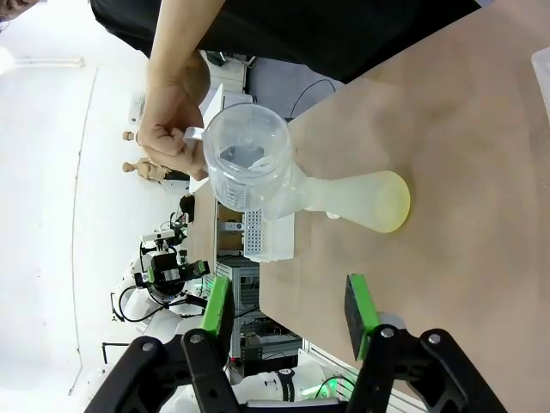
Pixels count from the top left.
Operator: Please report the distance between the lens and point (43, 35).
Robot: about 328.1cm
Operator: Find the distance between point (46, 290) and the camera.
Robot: about 373.0cm
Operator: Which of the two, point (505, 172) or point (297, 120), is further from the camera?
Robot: point (297, 120)
